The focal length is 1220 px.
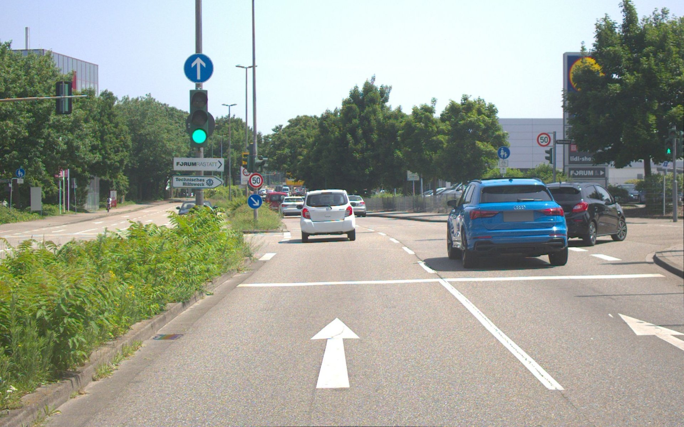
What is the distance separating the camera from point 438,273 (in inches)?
813

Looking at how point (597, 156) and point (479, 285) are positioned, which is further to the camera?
point (597, 156)

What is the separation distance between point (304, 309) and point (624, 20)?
37.1 meters

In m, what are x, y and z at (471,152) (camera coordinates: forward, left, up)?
(66.43, -7.20, 3.06)

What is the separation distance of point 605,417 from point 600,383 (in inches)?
51.8

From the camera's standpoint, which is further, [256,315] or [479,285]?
[479,285]

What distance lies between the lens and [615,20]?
49.6 metres

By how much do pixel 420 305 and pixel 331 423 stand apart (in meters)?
7.60

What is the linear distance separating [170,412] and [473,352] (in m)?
3.72

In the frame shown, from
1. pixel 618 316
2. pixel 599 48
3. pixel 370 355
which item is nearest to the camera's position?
pixel 370 355

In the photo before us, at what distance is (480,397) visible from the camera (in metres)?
8.82

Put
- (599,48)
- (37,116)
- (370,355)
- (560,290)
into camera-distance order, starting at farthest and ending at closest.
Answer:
(37,116)
(599,48)
(560,290)
(370,355)

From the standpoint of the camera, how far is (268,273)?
21924 mm

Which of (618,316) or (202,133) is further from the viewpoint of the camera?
(202,133)

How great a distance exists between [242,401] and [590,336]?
475 cm

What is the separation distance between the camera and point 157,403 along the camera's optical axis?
863 centimetres

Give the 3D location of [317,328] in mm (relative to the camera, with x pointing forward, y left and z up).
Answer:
(13284, 242, -1288)

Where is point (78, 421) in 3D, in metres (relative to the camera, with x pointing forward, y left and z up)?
(8.05, 1.72, -1.39)

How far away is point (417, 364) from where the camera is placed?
34.0 feet

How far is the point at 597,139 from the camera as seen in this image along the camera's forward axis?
160 ft

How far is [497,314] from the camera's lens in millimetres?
14285

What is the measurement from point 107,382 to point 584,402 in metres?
3.73

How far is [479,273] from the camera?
2039 centimetres
